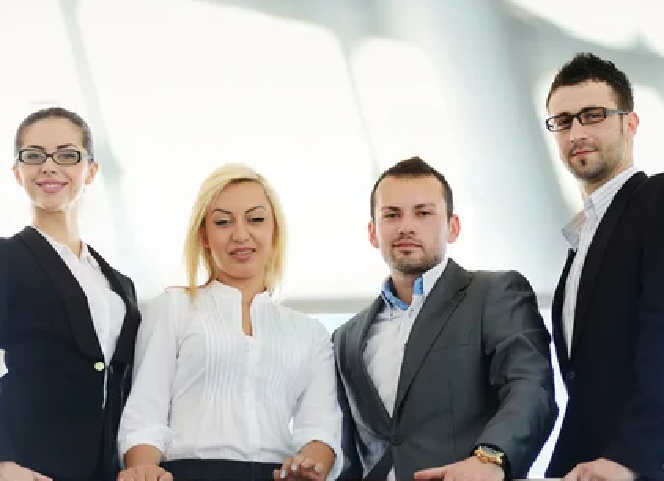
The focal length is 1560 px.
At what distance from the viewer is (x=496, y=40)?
8.31 metres

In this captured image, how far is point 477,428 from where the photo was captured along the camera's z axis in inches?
139

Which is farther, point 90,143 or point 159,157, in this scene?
point 159,157

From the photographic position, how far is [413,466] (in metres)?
3.51

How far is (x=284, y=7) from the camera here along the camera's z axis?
27.8 ft

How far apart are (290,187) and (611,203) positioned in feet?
17.6

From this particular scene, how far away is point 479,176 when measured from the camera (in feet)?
28.4

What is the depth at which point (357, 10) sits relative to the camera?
8.41 metres

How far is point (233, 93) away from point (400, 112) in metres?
0.93

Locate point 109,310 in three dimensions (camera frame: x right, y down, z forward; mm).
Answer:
(-541, 170, 3790)

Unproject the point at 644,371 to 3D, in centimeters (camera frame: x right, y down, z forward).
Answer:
(64, 27, 321)

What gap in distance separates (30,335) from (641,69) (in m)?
5.50

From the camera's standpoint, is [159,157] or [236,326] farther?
[159,157]

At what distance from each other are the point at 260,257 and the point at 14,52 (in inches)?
202

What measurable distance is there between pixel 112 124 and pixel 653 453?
6033 mm

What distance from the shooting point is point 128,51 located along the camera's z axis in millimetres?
8522

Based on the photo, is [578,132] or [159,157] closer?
[578,132]

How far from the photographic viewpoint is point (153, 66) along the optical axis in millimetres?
8591

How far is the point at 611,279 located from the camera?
342 centimetres

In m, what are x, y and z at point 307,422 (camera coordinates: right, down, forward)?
(-0.06, 0.42, 3.58)

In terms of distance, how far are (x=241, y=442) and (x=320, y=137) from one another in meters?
5.44
